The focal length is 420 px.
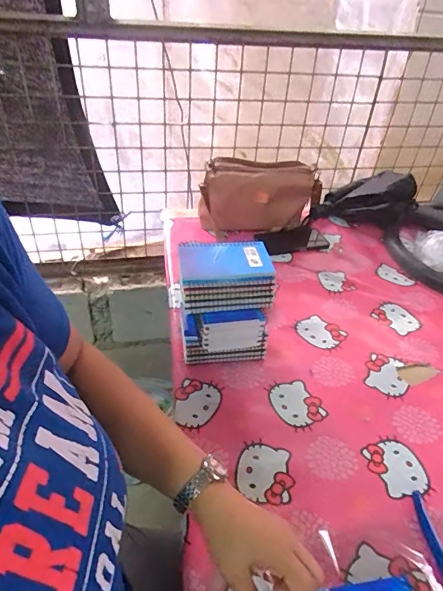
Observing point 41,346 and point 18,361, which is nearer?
point 18,361

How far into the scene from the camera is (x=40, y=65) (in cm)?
91.9

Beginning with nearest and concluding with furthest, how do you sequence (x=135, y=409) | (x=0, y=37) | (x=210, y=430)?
1. (x=135, y=409)
2. (x=210, y=430)
3. (x=0, y=37)

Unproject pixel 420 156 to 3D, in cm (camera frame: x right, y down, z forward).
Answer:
(53.1, -37.1, 110.9)

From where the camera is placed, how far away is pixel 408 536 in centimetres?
48.5

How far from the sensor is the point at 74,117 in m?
0.960

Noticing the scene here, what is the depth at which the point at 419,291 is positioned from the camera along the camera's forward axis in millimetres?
848

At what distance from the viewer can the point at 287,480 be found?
52.6cm

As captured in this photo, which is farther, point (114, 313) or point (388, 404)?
point (114, 313)

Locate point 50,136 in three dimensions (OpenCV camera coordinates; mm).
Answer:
(-401, -372, 971)

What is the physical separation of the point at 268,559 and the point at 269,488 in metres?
0.153

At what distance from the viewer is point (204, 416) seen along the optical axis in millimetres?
594

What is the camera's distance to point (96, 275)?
1.145 metres

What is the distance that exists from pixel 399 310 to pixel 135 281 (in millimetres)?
688

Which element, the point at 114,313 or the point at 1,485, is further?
the point at 114,313

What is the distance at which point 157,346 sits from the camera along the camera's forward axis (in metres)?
1.238

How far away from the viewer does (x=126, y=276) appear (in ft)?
3.783

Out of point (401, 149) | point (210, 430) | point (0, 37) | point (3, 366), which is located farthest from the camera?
point (401, 149)

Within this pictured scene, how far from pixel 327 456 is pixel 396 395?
0.552ft

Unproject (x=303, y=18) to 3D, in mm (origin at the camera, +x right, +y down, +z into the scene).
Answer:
(283, -958, 1437)

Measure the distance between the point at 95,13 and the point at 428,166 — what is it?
89.8 cm

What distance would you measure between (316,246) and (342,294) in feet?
0.617

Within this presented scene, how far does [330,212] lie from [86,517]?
94.0cm
